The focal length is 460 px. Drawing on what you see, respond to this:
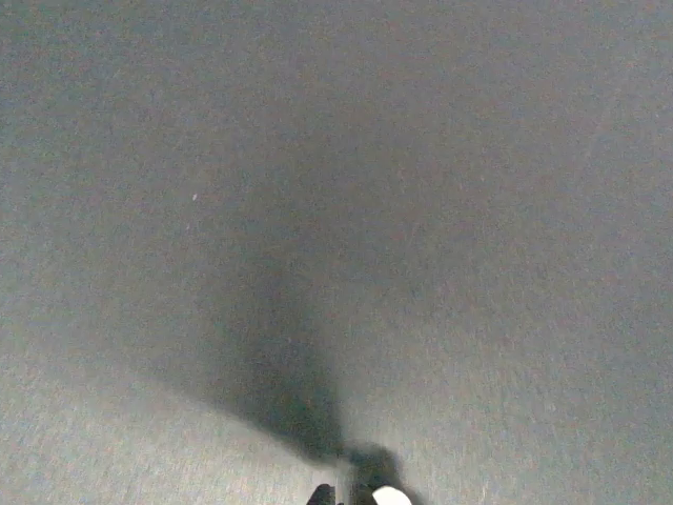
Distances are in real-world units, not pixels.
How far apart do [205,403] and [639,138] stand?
0.452 feet

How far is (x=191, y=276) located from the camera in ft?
0.37

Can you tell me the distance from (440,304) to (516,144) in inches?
1.88

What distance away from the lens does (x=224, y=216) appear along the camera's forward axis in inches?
4.47

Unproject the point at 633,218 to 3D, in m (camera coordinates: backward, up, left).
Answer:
(-0.127, 0.010, -0.084)

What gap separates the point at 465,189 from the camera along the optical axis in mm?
121

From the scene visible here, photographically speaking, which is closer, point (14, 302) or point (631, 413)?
point (14, 302)

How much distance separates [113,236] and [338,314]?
2.29 inches

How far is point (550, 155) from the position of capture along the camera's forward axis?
124 millimetres

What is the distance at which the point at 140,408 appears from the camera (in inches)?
4.42

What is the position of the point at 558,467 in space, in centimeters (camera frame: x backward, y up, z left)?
(-12.7, -6.1, -6.3)

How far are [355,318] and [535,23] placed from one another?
3.64 inches

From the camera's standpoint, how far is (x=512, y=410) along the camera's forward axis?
12.5 centimetres

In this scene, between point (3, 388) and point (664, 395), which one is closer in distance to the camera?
point (3, 388)

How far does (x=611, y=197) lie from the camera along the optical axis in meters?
0.13

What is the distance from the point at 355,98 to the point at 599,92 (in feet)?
0.23

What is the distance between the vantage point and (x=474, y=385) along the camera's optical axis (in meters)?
0.12

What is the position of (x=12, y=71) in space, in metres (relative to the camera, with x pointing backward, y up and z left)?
(-0.107, 0.042, 0.075)

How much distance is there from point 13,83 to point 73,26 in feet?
0.06

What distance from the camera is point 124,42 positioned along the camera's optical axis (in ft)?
0.36
